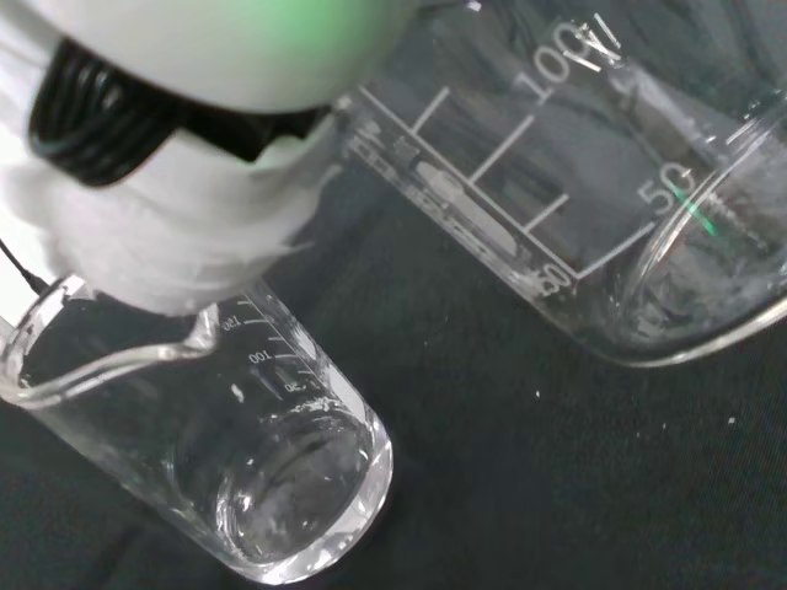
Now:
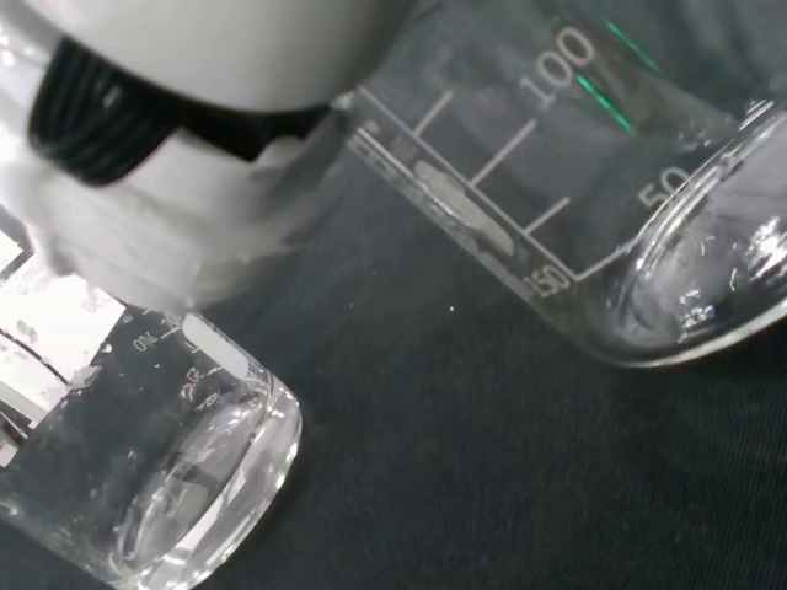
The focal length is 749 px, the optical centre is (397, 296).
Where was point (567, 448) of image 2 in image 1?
[657, 562]
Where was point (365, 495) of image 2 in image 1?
[470, 543]
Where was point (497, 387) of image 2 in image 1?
[589, 484]
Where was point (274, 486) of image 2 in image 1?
[377, 505]
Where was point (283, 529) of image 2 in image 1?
[389, 548]
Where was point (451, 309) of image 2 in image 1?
[536, 385]
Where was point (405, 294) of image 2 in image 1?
[483, 348]
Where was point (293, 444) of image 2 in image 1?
[388, 471]
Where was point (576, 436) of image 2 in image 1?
[664, 554]
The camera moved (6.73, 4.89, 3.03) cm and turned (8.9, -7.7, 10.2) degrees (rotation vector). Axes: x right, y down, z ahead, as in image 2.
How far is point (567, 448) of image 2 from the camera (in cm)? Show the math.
Same point in image 1: (657, 562)
Lens distortion: small
Without the rotation = (657, 562) rotated by (-8.9, 7.7, -10.2) degrees = (860, 656)
Disparity in x = 860 - 567 = 293 px
Pixels from centre = 860 - 397 = 463 px
Depth = (focal length * move right - pixels from centre * move ahead) / disparity = (749 * 6.73 - 463 * 3.03) / 293 = (5040.77 - 1402.89) / 293 = 3637.88 / 293 = 12.4 cm
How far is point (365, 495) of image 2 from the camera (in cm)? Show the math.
Same point in image 1: (470, 543)
Lens distortion: small
Without the rotation = (470, 543) rotated by (-8.9, 7.7, -10.2) degrees = (640, 660)
Disparity in x = 640 - 365 = 275 px
Pixels from centre = 640 - 397 = 243 px
Depth = (focal length * move right - pixels from centre * move ahead) / disparity = (749 * 6.73 - 243 * 3.03) / 275 = (5040.77 - 736.29) / 275 = 4304.48 / 275 = 15.7 cm
